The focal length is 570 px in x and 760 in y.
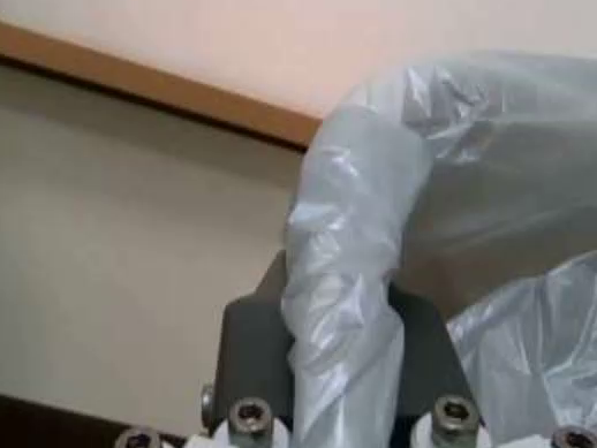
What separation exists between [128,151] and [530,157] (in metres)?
0.222

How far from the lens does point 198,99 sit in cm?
29.7

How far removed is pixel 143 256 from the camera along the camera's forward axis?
0.321 metres

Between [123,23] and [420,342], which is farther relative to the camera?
[123,23]

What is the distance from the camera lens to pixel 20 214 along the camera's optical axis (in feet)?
1.015

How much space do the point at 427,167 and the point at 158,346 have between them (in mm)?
232

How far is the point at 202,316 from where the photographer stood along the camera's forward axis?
0.330m

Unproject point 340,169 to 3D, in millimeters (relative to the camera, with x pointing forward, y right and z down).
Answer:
(124, 9, -9)

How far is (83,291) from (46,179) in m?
0.052

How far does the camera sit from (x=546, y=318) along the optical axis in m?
0.182

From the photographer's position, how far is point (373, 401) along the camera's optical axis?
0.101 meters

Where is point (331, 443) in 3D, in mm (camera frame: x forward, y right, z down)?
(96, 6, 28)

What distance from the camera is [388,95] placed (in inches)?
5.36

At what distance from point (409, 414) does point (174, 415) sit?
25.9 centimetres

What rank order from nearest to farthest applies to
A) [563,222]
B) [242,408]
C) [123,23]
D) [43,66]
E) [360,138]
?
[242,408] < [360,138] < [563,222] < [43,66] < [123,23]

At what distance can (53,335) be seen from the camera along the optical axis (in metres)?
0.321

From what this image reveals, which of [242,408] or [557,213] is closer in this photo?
[242,408]

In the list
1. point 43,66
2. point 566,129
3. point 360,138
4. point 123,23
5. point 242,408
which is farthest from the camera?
point 123,23

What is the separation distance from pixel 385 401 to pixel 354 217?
30 millimetres

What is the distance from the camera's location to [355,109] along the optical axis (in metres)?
0.133

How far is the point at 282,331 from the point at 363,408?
0.085 feet

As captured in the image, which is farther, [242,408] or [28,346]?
[28,346]

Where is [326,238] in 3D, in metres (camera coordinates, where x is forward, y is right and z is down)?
(0.117, 0.006, 0.002)
